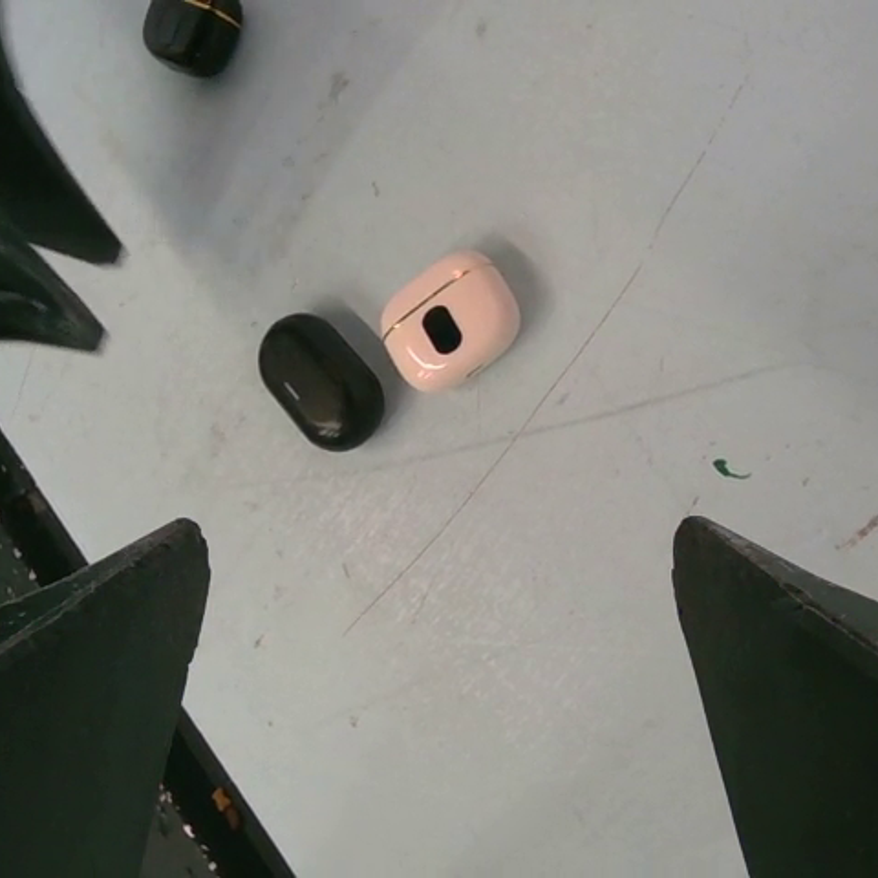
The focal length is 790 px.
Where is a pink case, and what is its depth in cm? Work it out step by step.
Location: (458, 297)
Opposite edges: (395, 365), (503, 282)
Apparent size = √((503 − 395)² + (365 − 282)²) = 136 px
Real size ≈ 5.3 cm
Distance = focal length × real size ÷ apparent size = 790 × 5.3 ÷ 136 = 30.8 cm
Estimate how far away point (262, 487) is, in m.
0.360
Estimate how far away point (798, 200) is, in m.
0.264
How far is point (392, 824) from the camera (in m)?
0.320
